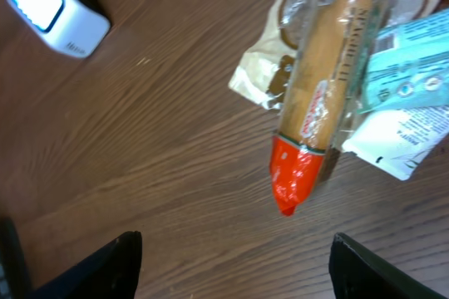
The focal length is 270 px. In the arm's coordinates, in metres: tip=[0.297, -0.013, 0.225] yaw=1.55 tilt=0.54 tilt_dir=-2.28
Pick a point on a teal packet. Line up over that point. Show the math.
Teal packet: at (435, 65)
Going straight down, the gripper lands at: (312, 170)
Offset right in the image ≈ 0.089 m
Offset up in the image ≈ 0.089 m
Image right, in the arm's axes = (cos(yaw), sin(yaw)) = (cos(1.55), sin(1.55)) = (0.021, 1.000)
Image up, in the arm's axes = (-sin(yaw), cos(yaw)) = (-1.000, 0.021)
Move = offset right * image right + offset up * image up = 0.089 * (0.021, 1.000) + 0.089 * (-1.000, 0.021) = (-0.087, 0.091) m
Goal = tip + move = (0.297, -0.013) + (-0.087, 0.091) = (0.210, 0.078) m
Distance to move = sqrt((-0.087)^2 + 0.091^2) = 0.126 m
Lined up to begin with (within 0.02 m)? 0.126 >= 0.02, so no
